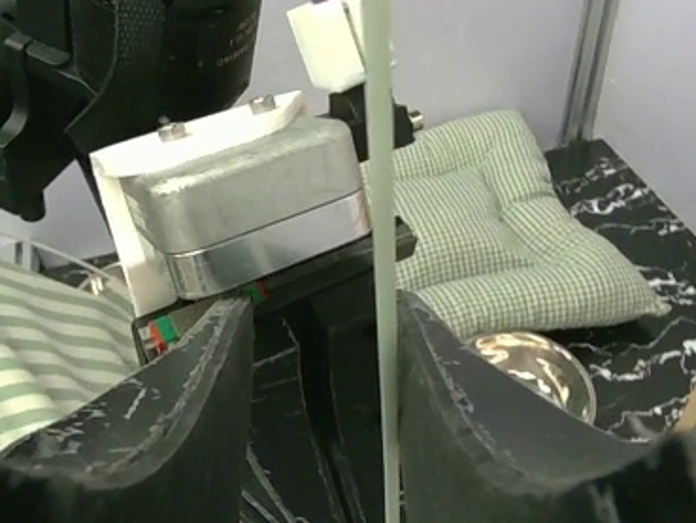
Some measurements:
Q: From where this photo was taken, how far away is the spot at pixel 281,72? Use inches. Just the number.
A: 32.8
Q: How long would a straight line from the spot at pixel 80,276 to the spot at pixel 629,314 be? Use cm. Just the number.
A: 61.1
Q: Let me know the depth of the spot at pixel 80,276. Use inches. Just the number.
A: 34.3
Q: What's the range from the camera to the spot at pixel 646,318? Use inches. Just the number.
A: 30.6
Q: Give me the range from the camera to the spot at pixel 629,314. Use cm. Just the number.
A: 74.1
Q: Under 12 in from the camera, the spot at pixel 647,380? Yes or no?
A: No
